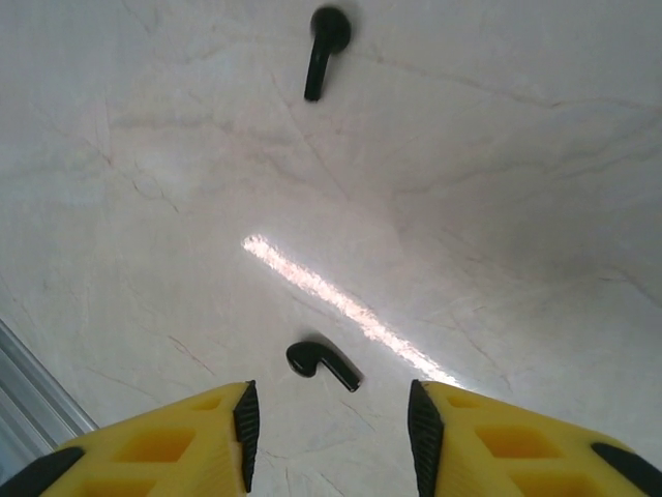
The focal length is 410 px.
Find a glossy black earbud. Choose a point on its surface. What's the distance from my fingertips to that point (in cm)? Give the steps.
Where the fingertips would meet: pixel (332, 403), depth ≈ 9.3 cm
Glossy black earbud: pixel (304, 354), depth ≈ 16.9 cm
Forward = object depth − fingertip depth = 16.9 − 9.3 = 7.6 cm
Right of the fingertips ≈ -1.0 cm
Down from the fingertips ≈ 0.9 cm
Distance = √(forward² + right² + down²) = √(7.6² + (-1.0)² + 0.9²) = 7.7 cm
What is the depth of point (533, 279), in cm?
13.5
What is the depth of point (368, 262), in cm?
15.8
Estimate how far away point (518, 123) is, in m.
0.130
